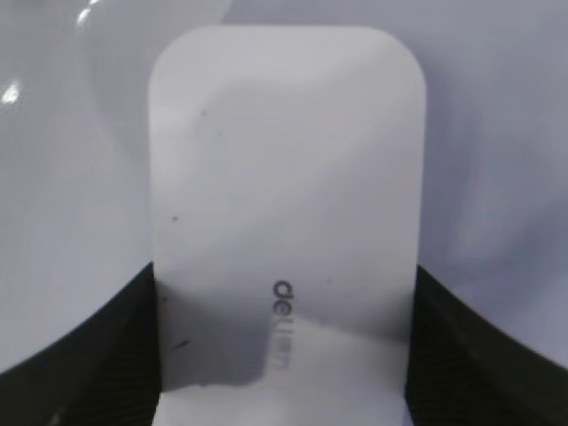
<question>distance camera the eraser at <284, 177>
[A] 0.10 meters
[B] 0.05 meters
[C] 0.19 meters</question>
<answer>A</answer>
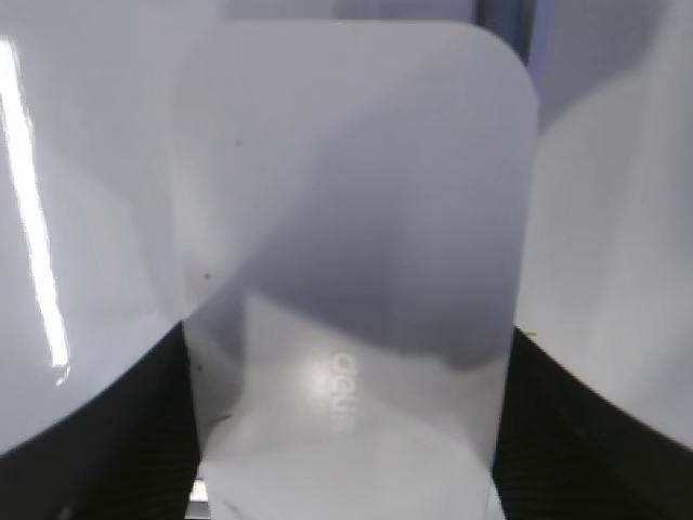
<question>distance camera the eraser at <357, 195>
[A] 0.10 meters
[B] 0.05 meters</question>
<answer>A</answer>
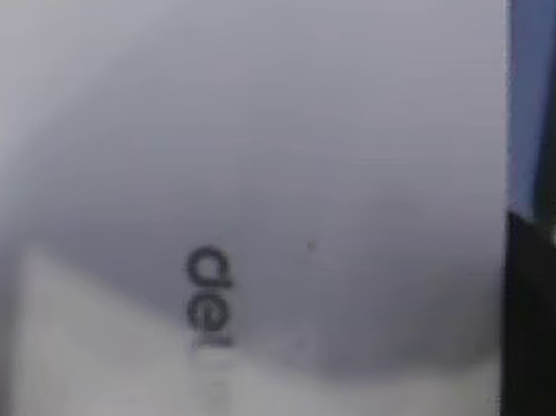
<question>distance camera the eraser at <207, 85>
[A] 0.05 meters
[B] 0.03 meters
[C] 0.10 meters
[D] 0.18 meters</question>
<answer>C</answer>
